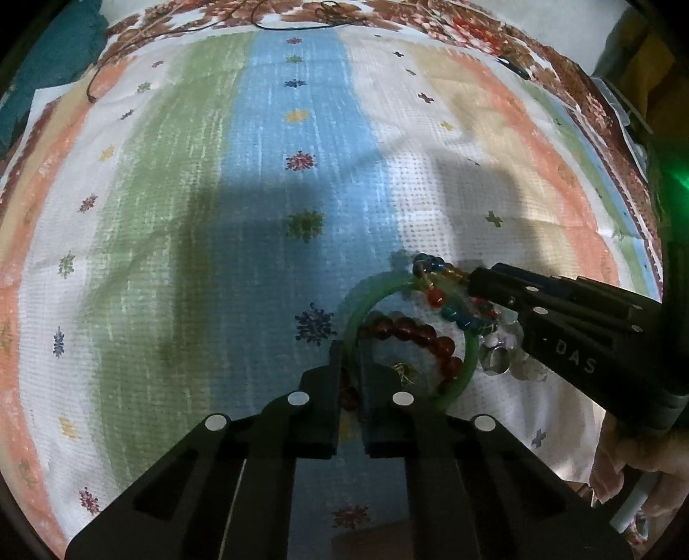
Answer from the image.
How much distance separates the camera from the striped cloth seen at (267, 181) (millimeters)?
It's about 162 millimeters away.
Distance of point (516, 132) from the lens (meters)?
I'd say 0.244 meters.
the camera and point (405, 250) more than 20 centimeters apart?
no
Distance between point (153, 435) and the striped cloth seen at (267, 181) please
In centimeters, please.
Approximately 17.3 centimeters.
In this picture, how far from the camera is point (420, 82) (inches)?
Point (420, 82) sits about 9.5 inches away.
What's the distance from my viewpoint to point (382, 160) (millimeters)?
That's 178 millimeters.
